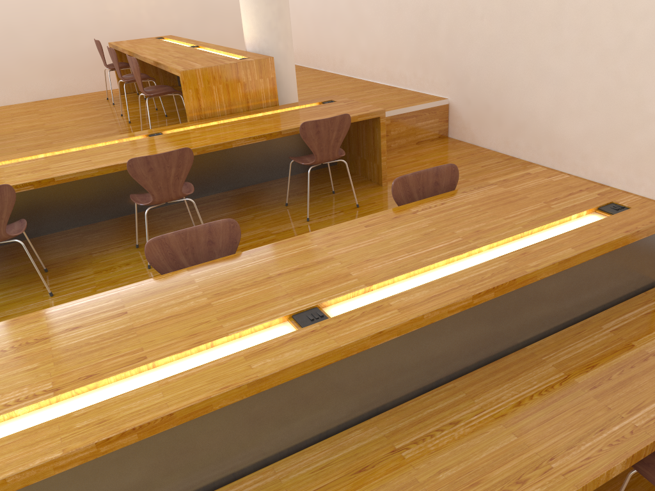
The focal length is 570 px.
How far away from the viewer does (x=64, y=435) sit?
1383 millimetres

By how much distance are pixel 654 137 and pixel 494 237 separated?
7.58 feet

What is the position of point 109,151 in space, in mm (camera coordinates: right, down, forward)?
(-1436, -622, 3741)

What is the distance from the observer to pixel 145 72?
7.03 meters

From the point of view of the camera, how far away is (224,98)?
4430mm

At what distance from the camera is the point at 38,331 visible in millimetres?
1813

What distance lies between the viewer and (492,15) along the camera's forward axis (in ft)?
15.5

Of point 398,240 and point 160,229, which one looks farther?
point 160,229

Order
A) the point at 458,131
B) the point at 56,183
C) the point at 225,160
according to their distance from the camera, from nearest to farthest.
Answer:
the point at 56,183 → the point at 225,160 → the point at 458,131

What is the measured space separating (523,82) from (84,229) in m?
3.61

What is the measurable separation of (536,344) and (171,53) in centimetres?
442

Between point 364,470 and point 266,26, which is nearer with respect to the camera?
point 364,470

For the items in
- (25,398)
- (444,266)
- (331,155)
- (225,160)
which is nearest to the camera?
(25,398)

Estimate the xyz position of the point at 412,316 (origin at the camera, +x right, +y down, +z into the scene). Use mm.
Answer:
(262, 217, 1738)

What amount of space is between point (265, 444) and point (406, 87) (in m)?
5.04

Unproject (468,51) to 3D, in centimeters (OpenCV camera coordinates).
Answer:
(126, -174, 508)

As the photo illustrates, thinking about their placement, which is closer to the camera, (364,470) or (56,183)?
(364,470)

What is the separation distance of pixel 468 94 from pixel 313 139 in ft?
6.96

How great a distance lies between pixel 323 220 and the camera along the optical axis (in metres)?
3.97

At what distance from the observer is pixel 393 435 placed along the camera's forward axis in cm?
172

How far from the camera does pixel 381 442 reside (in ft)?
5.58

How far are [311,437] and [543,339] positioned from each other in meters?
0.96

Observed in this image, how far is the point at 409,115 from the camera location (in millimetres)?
5309
